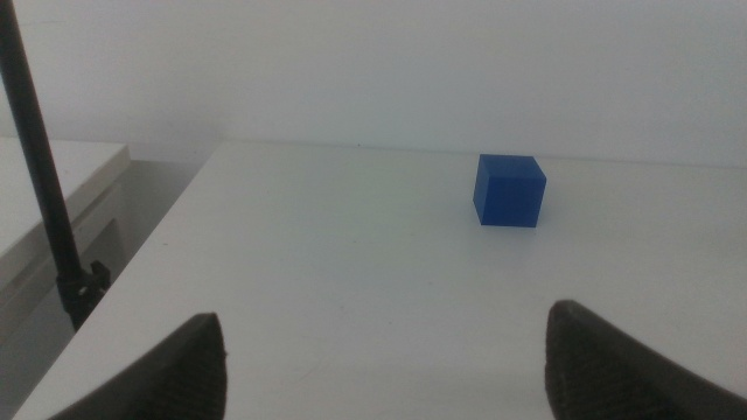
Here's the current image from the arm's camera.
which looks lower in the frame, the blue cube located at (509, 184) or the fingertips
The fingertips.
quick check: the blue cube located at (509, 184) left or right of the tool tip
Right.
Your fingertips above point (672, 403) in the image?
Yes.
